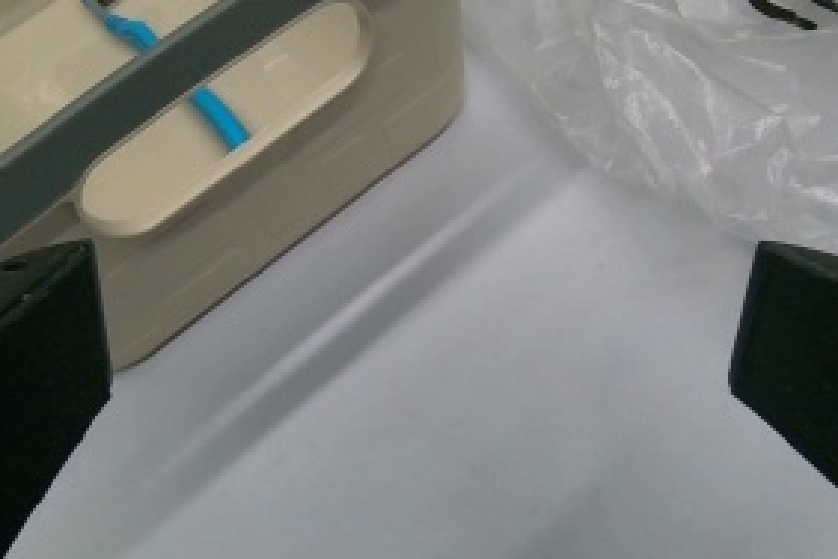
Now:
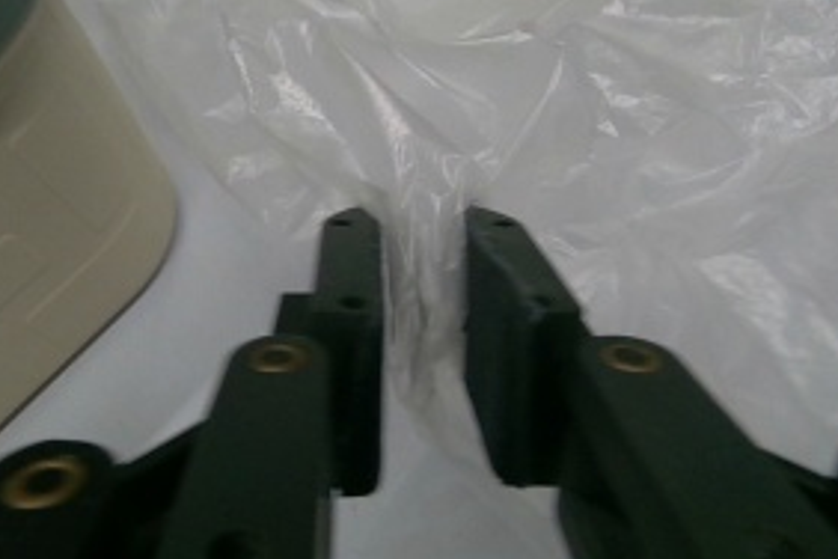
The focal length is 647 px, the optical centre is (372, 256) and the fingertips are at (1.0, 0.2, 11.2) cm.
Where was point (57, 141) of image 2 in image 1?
out of view
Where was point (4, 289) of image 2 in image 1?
[389, 91]
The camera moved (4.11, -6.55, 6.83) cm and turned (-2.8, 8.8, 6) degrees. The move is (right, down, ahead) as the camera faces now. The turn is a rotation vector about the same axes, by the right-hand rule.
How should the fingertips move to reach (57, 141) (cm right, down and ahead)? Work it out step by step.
Same point in image 1: out of view, so can't triangulate
Estimated depth: about 11.8 cm
Right of the camera = (x - centre x) * depth / focal length = (57 - 372) * 11.8 / 647 = -5.7 cm
Down from the camera = (y - centre y) * depth / focal length = (141 - 256) * 11.8 / 647 = -2.1 cm
Offset = (right, down, depth) - fingertips = (-5.7, -2.1, 11.8) - (1.0, 0.2, 11.2) = (-6.7, -2.3, 0.6) cm
Between the fingers? no
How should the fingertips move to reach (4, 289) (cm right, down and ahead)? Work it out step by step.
Same point in image 1: (389, 91)
Lens distortion: small
Corrected for the turn = (389, 91) rotated by (2.8, -8.8, -6) degrees = (269, 59)
Disparity in x = 269 - 4 = 265 px
Pixels from centre = 269 - 372 = -103 px
Depth = (focal length * move right - pixels from centre * move ahead) / disparity = (647 * 4.11 - (-103) * 6.83) / 265 = (2659.17 - (-703.49)) / 265 = 3362.66 / 265 = 12.7 cm
Right of the camera = (x - centre x) * depth / focal length = (4 - 372) * 12.7 / 647 = -7.2 cm
Down from the camera = (y - centre y) * depth / focal length = (289 - 256) * 12.7 / 647 = 0.6 cm
Offset = (right, down, depth) - fingertips = (-7.2, 0.6, 12.7) - (1.0, 0.2, 11.2) = (-8.2, 0.4, 1.5) cm
Between the fingers? no
